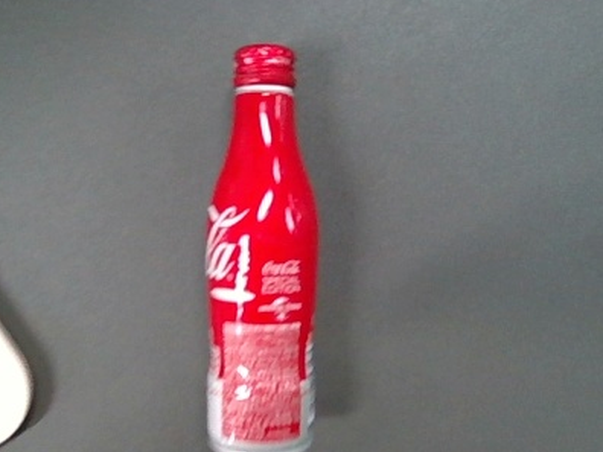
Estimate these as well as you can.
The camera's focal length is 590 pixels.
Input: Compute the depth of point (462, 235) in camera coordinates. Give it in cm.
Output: 30.5 cm
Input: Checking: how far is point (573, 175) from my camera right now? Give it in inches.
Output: 11.9 in
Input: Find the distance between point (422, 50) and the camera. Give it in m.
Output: 0.301 m
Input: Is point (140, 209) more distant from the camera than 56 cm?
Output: no
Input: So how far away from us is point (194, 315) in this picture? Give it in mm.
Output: 307 mm
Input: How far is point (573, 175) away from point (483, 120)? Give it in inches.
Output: 2.0 in
